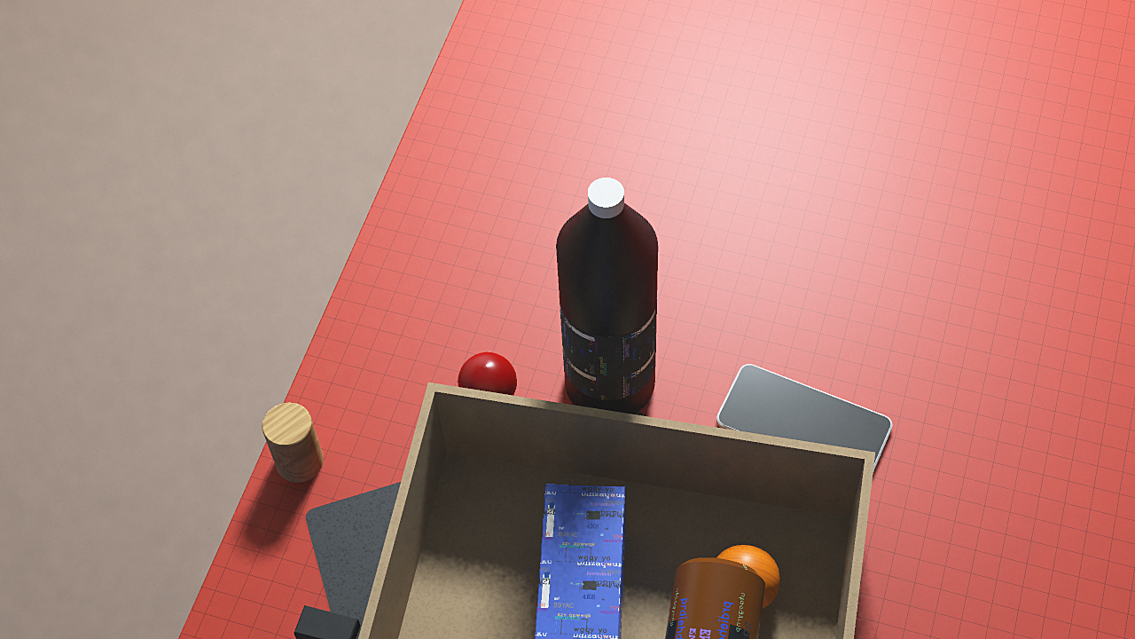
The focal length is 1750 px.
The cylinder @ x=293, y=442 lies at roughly 5 feet from the camera.
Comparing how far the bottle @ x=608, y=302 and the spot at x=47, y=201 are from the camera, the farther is the spot at x=47, y=201.
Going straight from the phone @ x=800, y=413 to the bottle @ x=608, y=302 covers 1 foot.
